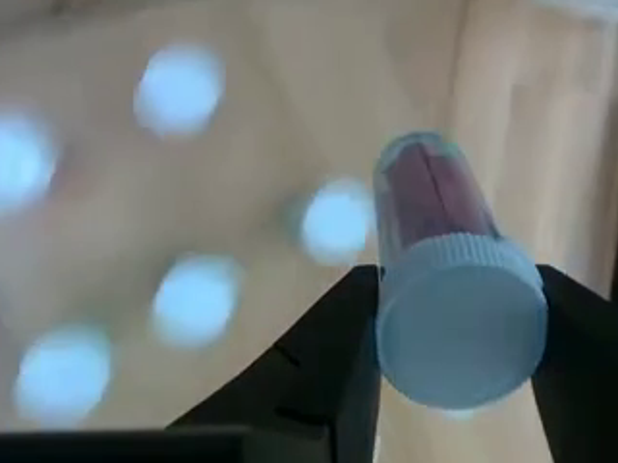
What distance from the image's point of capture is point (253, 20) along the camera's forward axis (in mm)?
286

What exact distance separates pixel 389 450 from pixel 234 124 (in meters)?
0.172

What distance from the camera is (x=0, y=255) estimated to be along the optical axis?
268mm

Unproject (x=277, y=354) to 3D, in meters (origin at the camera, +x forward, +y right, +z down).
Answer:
(0.075, -0.003, 0.014)

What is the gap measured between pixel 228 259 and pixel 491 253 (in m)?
0.209

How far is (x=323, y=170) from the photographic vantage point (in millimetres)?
296

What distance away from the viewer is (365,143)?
0.301 meters

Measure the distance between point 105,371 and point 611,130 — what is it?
333mm

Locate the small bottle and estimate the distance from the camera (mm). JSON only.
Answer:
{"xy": [447, 284], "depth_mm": 87}

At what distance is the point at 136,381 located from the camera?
0.921ft

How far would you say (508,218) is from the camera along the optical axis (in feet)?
1.217

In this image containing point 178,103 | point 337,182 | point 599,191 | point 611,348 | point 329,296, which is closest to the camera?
point 611,348

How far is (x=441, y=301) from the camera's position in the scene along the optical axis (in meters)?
0.088

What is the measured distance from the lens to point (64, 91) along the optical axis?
27.0 centimetres

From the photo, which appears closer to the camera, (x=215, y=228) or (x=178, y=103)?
(x=178, y=103)

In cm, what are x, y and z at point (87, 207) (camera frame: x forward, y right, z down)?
(27.4, -8.9, -1.1)

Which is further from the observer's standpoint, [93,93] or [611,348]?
[93,93]

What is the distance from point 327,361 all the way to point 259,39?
240 millimetres
